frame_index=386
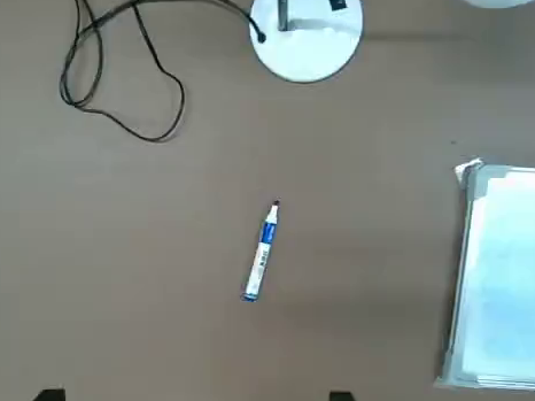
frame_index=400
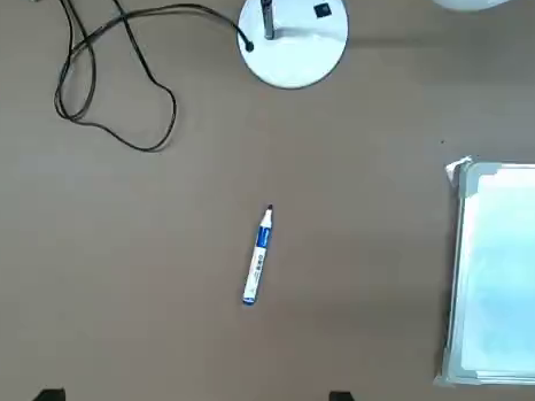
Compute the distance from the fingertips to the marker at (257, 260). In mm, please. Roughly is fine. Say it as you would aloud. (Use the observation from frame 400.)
Four hundred forty-four millimetres.

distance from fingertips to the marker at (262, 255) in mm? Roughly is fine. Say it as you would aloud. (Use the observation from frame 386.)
Four hundred thirty-seven millimetres.

